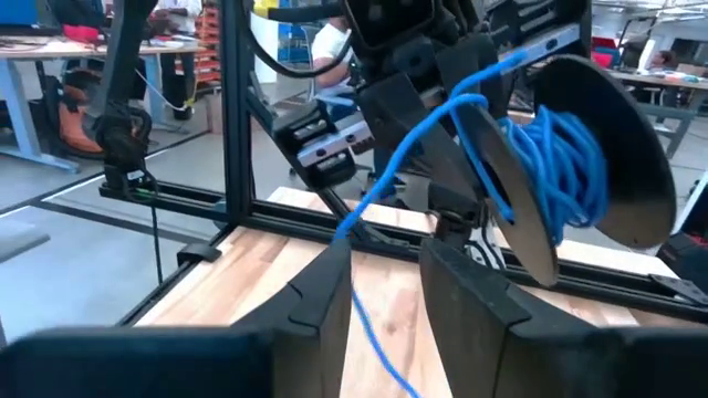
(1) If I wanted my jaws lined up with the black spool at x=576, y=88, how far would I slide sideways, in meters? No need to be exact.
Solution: Right 0.05 meters
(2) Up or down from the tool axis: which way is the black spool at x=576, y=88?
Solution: Up
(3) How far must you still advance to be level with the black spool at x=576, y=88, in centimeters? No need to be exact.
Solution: Around 1 centimeter
